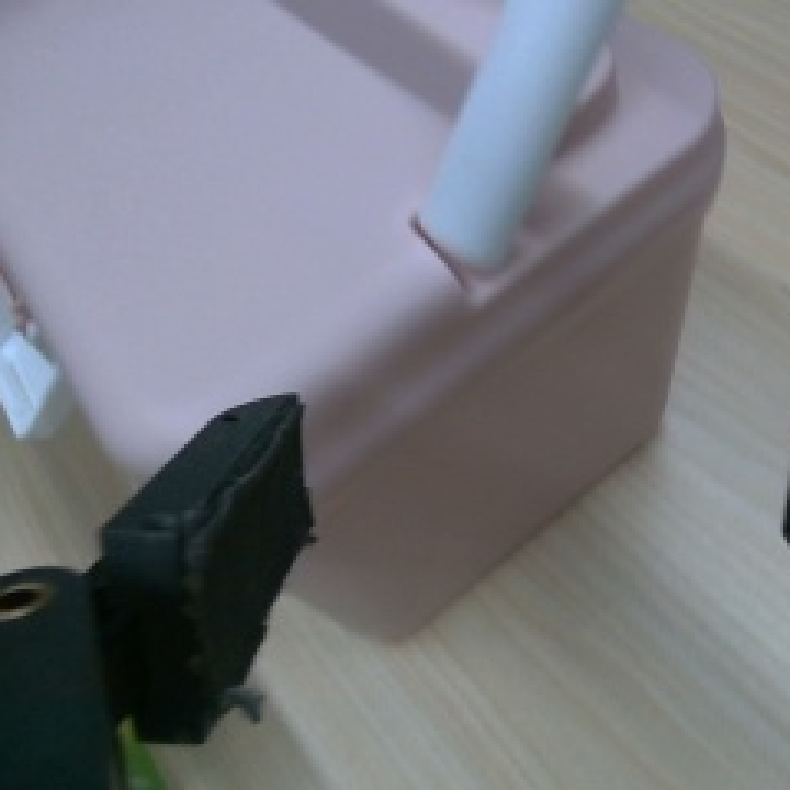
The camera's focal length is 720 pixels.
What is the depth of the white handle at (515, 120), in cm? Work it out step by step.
Actual size ≈ 1.8 cm
Endpoints: (468, 100), (558, 140)
Apparent size = √((558 - 468)² + (140 - 100)²) = 98 px
Depth = focal length × actual size / apparent size = 720 × 1.8 / 98 = 13.2 cm
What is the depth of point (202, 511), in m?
0.07
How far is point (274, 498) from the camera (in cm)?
8.4
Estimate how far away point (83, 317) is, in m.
0.15
